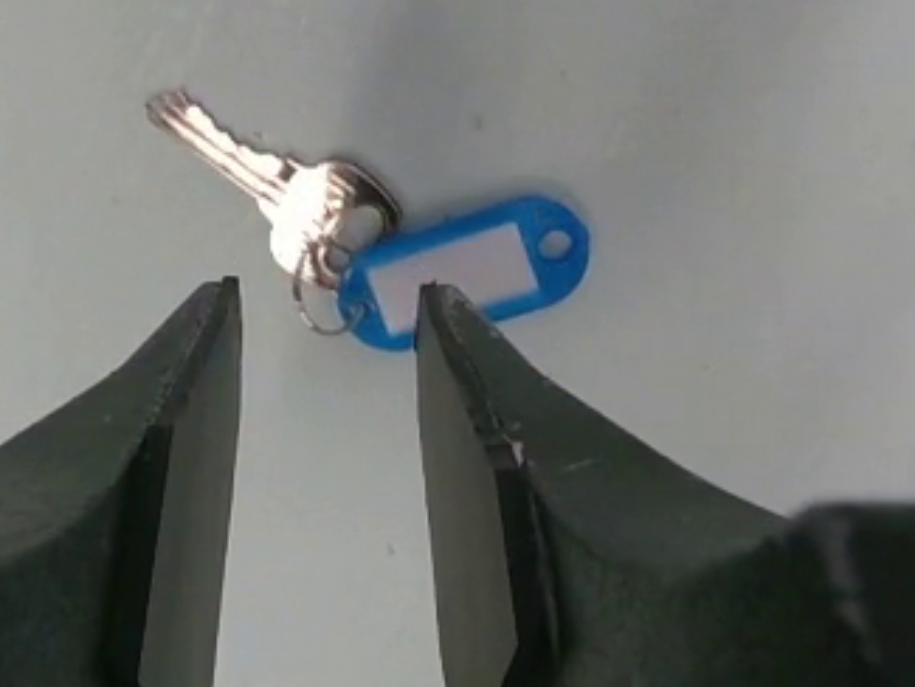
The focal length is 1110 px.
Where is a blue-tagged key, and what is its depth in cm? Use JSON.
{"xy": [513, 257], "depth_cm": 21.0}
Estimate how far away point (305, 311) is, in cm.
21.9
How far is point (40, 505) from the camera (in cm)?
7.7
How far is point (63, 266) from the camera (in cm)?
22.3
